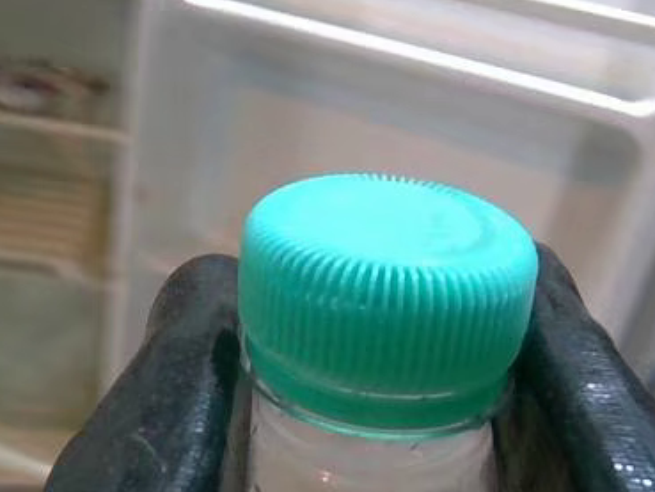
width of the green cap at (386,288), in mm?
29 mm
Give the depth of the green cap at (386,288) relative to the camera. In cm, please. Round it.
6 cm
